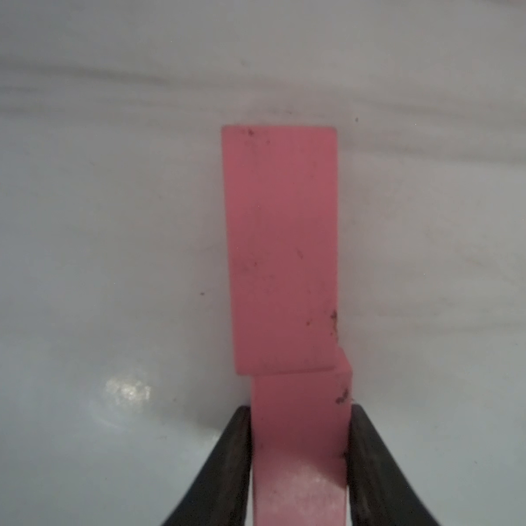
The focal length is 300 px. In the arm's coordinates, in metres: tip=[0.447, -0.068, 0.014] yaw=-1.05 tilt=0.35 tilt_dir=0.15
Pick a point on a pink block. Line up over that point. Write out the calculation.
Pink block: at (299, 410)
Going straight down, the gripper lands at: (300, 423)
Gap right in the picture ≈ -0.002 m
Gap up in the picture ≈ 0.014 m
Picture right, in the arm's axes = (cos(yaw), sin(yaw)) = (cos(-1.05), sin(-1.05)) = (0.498, -0.867)
Picture up, in the arm's axes = (-sin(yaw), cos(yaw)) = (0.867, 0.498)
Move = gap right × picture right + gap up × picture up = -0.002 × (0.498, -0.867) + 0.014 × (0.867, 0.498) = (0.011, 0.009) m
New position = tip + move = (0.447, -0.068) + (0.011, 0.009) = (0.458, -0.059) m
Length of the move = √(0.011² + 0.009²) = 0.014 m
Lined up before the move (within 0.02 m)? 0.014 < 0.02, so yes
